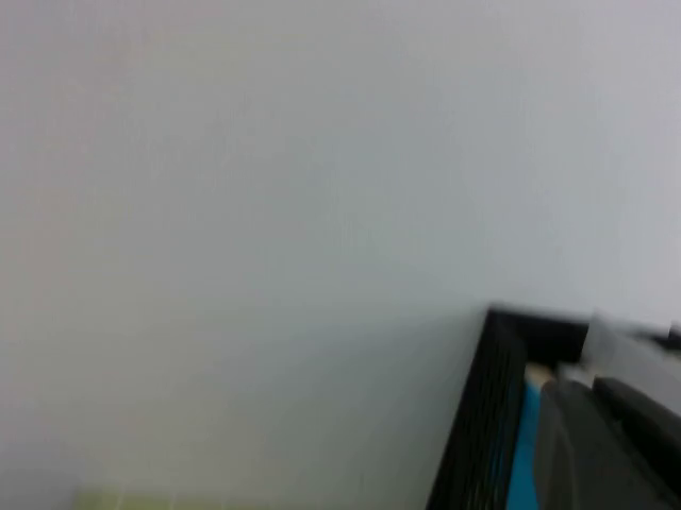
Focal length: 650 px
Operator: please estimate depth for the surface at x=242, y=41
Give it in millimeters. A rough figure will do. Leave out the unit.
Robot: 499
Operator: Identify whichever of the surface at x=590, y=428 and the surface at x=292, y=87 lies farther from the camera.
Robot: surface at x=292, y=87
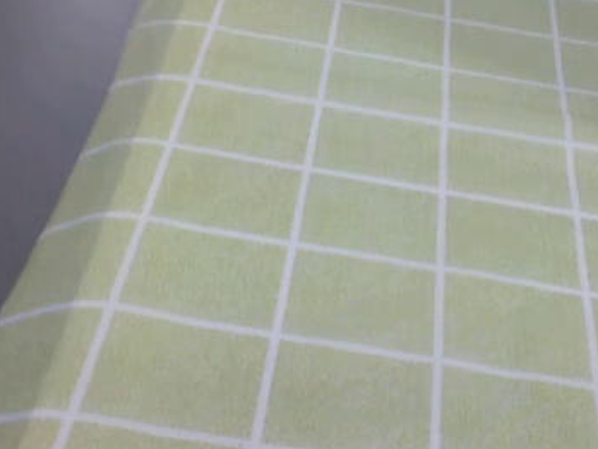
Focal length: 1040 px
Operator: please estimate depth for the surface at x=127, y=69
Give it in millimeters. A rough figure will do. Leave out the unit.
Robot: 398
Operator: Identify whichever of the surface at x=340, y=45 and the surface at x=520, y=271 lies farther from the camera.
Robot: surface at x=340, y=45
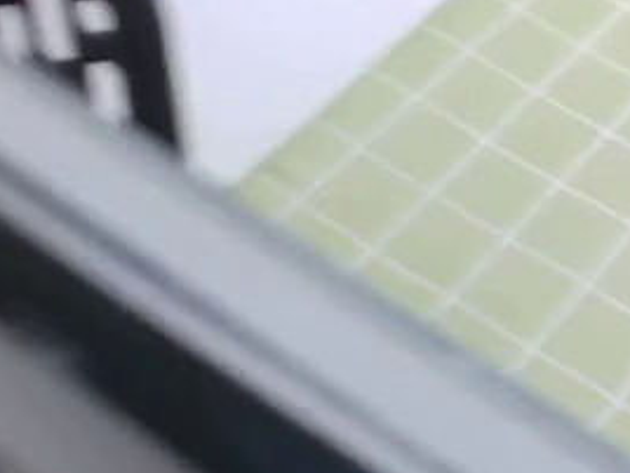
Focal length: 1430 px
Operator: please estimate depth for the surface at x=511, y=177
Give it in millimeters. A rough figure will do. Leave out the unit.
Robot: 683
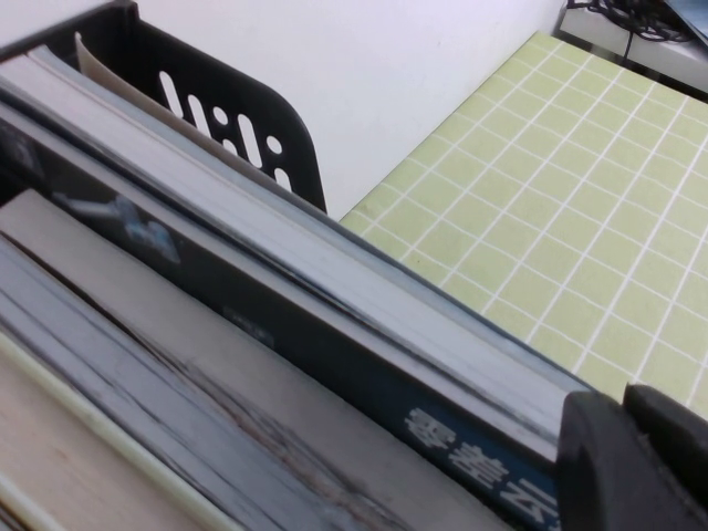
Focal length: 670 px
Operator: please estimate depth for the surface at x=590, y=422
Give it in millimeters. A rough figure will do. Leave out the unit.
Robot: 102
